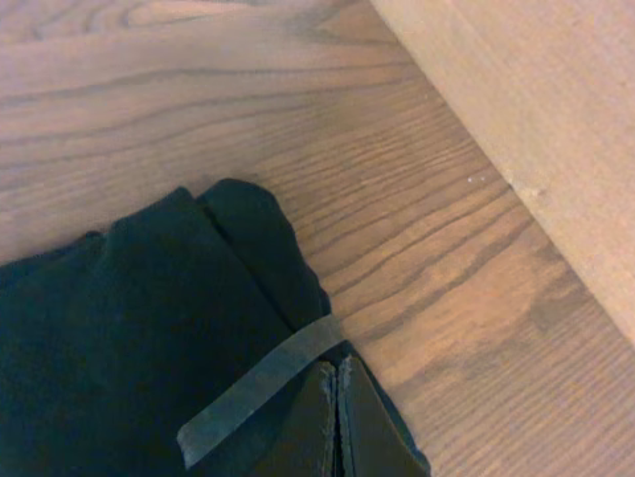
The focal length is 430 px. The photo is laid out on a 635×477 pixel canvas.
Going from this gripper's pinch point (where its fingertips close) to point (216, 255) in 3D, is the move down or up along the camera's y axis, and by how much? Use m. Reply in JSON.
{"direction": "up", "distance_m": 0.028}

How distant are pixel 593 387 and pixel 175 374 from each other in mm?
220

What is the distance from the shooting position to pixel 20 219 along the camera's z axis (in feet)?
0.693

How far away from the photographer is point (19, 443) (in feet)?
0.475

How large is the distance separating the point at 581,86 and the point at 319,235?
0.537ft

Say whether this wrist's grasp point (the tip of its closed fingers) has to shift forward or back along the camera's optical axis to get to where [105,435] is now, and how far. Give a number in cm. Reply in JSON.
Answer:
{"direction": "forward", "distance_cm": 5.2}

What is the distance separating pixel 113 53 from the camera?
0.876 ft

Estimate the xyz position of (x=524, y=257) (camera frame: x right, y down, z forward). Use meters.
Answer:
(0.129, 0.012, 0.261)

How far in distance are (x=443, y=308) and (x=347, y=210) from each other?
3.06 inches

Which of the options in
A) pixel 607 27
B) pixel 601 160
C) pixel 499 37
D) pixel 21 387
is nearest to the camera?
pixel 21 387

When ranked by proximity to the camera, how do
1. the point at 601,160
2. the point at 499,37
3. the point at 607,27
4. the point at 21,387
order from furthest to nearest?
the point at 499,37
the point at 601,160
the point at 607,27
the point at 21,387

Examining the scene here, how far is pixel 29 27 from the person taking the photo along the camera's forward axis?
0.263 meters

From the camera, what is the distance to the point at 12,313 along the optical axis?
0.157 meters

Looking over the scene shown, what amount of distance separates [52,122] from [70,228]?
0.067m

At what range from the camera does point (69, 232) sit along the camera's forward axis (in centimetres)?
21.3

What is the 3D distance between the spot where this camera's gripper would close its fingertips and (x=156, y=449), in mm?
86

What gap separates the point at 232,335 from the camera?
6.42 inches

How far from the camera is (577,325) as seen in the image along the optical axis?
246 mm

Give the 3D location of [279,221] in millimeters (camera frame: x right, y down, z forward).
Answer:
(-17, -8, 198)

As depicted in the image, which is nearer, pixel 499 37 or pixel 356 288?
pixel 356 288

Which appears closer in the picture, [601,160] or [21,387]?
[21,387]

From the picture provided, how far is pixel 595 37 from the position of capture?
0.693 ft

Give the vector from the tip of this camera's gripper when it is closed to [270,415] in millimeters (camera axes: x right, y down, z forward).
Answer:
(-21, 29, 60)

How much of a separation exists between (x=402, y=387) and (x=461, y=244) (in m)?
0.094

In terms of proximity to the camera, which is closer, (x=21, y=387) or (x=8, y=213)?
(x=21, y=387)

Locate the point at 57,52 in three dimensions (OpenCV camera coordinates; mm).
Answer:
(-154, -111, 259)
